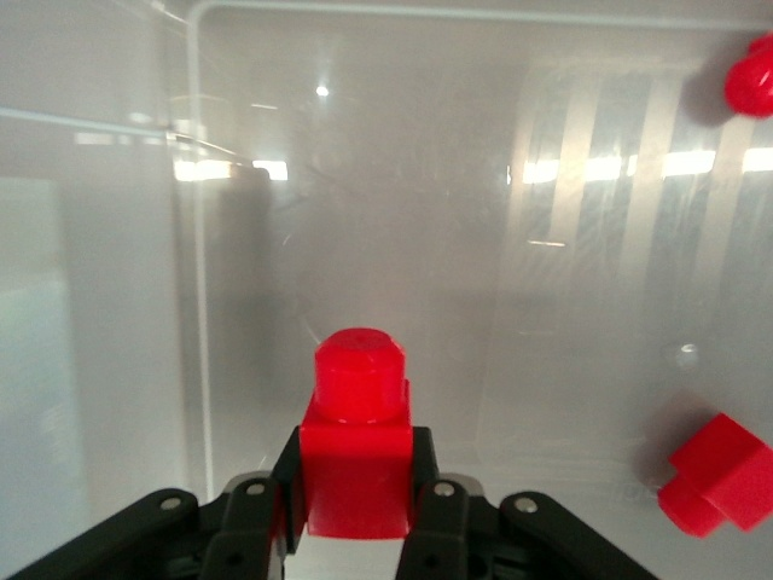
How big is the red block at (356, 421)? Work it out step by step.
Actual size ≈ 6.3 cm
Endpoints: (356, 328), (356, 539)
Size in the image = 539 - 328 = 211 px
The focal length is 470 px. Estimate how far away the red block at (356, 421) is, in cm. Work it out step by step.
Depth = focal length * actual size / size in the image = 470 * 6.3 / 211 = 14.0 cm
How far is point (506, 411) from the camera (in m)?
0.246
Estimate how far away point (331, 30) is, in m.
0.208
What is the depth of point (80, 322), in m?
0.218
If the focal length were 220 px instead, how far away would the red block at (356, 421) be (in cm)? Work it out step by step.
Depth = focal length * actual size / size in the image = 220 * 6.3 / 211 = 6.6 cm
